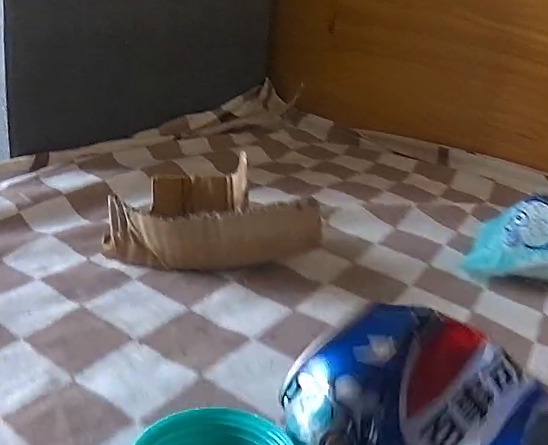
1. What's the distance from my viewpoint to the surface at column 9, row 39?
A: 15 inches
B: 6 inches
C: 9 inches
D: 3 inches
A
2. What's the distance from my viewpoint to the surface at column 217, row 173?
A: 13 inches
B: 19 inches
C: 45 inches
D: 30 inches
B
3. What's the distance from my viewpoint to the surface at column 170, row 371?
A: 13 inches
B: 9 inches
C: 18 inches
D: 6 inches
B
